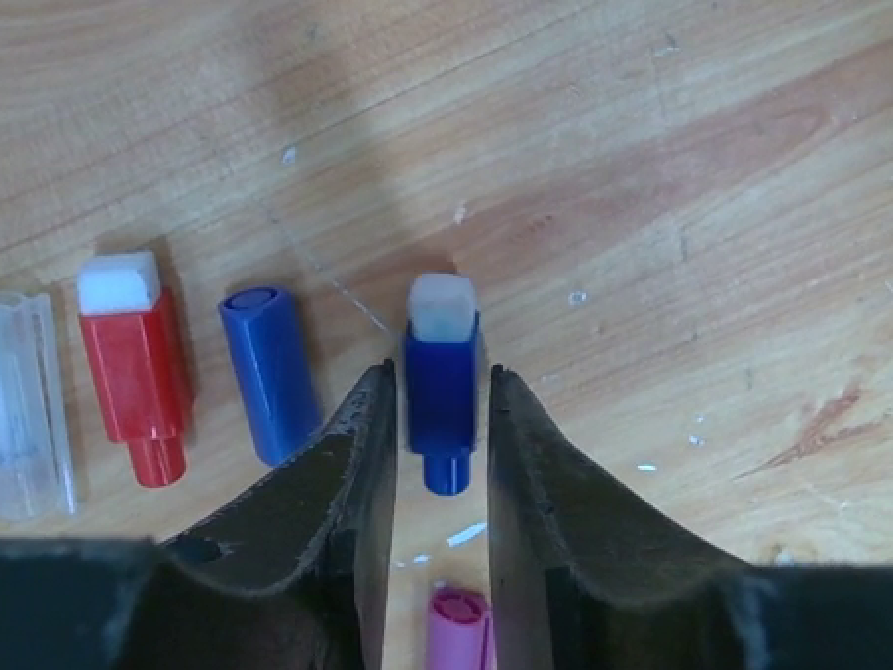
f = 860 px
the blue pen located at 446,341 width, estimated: 0.012 meters.
